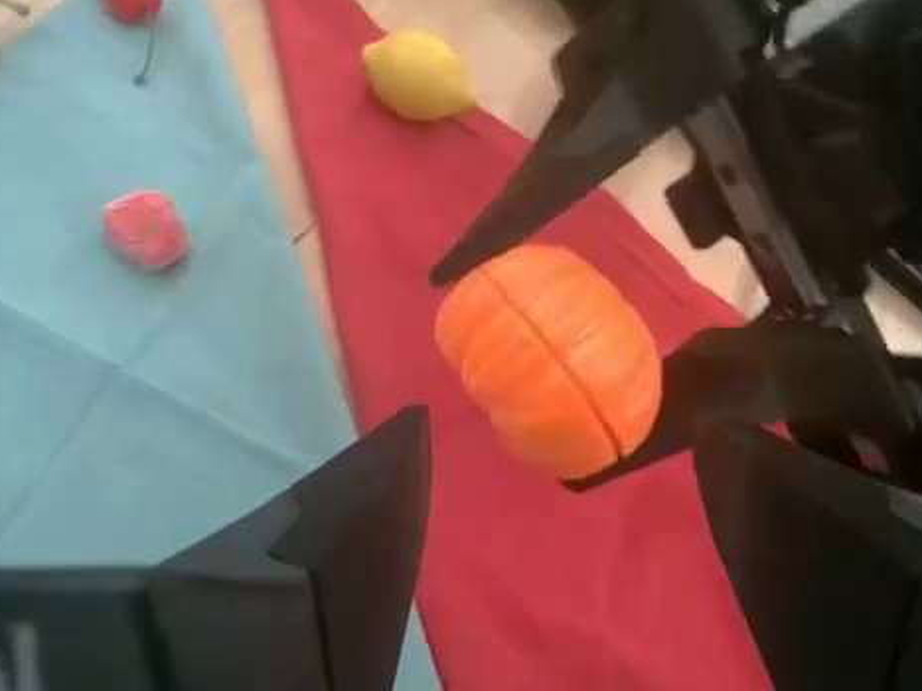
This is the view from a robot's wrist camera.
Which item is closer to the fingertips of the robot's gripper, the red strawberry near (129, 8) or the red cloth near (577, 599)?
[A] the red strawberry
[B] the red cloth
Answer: [B] the red cloth
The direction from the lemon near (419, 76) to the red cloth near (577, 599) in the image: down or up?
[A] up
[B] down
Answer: [B] down
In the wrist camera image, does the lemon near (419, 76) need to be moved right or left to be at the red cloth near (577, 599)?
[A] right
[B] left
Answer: [A] right
